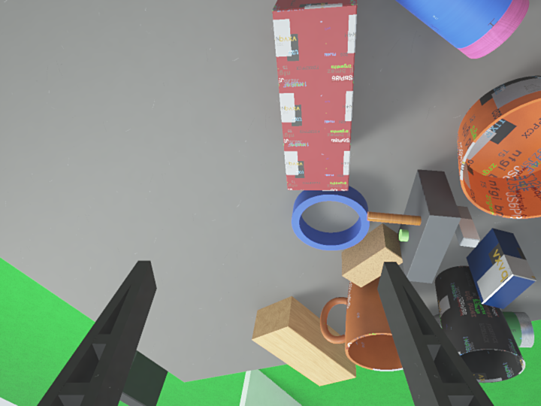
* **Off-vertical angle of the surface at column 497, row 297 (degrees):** 89
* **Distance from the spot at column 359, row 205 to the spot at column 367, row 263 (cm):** 8
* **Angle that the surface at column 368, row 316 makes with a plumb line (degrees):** 2
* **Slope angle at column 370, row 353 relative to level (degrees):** 89
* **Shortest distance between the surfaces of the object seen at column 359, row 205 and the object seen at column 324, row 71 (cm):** 5
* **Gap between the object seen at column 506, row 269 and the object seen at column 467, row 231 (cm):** 4
